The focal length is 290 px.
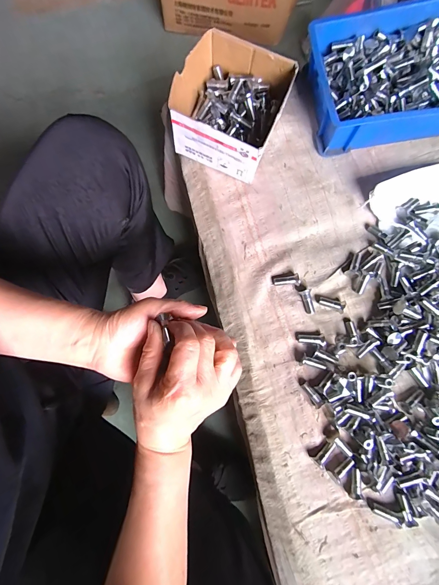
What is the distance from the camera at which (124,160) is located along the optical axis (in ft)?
1.15

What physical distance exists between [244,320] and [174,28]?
0.94 metres

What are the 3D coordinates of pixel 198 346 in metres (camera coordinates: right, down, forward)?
(-0.017, 0.044, 0.238)

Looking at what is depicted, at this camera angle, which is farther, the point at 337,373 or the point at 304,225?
the point at 304,225

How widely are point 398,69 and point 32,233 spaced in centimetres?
55.7

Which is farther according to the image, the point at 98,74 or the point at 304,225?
the point at 98,74

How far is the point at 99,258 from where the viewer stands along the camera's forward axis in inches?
15.85

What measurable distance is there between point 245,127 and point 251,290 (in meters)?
0.24

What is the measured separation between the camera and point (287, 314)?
0.41m

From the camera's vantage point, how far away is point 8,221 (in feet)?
1.12

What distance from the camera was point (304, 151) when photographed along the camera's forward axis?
0.46m

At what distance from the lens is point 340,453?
1.260ft

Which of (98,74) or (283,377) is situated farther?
(98,74)

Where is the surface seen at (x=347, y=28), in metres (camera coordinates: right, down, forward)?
(0.186, -0.387, 0.422)

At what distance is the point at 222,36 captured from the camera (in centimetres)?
39.9

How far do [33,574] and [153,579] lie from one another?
169 millimetres

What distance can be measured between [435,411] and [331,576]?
0.791 ft

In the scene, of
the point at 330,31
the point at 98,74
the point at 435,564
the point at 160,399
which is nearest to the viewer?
the point at 160,399

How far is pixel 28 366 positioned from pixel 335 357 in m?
0.39

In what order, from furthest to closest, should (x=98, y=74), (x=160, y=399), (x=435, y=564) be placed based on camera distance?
(x=98, y=74)
(x=435, y=564)
(x=160, y=399)

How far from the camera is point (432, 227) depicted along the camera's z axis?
1.467 ft

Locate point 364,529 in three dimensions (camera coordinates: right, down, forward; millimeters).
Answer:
(184, 301, 366)

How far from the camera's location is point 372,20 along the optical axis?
16.30 inches
